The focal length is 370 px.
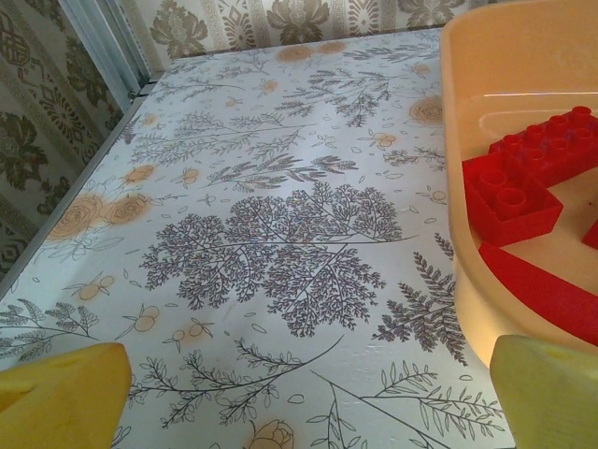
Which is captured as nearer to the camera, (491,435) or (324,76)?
(491,435)

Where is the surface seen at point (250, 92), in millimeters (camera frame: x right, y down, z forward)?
(-49, -126, 345)

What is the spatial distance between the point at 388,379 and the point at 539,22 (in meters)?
0.241

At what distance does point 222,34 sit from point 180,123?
16.0 cm

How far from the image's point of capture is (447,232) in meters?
0.202

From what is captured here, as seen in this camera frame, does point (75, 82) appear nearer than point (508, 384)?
No

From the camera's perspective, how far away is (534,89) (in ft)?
0.850

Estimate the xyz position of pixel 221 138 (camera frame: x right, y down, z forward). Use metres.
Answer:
(-0.066, -0.071, 0.299)

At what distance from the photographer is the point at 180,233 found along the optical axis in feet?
0.765

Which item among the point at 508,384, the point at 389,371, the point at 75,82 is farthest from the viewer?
the point at 75,82

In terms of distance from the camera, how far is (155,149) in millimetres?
304

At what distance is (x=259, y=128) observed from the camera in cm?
30.0

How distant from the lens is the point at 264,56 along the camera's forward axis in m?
0.394

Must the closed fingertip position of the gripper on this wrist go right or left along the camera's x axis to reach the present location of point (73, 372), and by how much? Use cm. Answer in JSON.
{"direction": "left", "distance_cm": 5.0}

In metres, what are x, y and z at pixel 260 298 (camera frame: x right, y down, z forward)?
(-0.022, 0.039, 0.192)

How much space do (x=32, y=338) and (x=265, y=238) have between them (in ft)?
0.455

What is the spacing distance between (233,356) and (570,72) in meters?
0.285

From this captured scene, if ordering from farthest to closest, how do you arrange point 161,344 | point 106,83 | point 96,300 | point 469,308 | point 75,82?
point 106,83
point 75,82
point 96,300
point 161,344
point 469,308

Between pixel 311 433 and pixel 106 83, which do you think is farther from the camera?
pixel 106 83

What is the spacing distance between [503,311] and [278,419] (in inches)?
3.95

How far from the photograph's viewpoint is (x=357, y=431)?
0.144 metres

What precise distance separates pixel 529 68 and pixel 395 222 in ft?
0.510

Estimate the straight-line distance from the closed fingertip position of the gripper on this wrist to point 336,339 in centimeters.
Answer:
8.1

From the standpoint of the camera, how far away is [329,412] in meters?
0.150

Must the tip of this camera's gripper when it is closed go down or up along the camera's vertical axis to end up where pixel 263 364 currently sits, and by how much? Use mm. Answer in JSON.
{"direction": "down", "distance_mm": 30}

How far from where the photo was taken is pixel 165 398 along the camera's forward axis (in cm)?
16.4

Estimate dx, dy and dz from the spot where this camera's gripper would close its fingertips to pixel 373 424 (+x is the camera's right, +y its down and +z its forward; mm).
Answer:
(27, 45, 51)
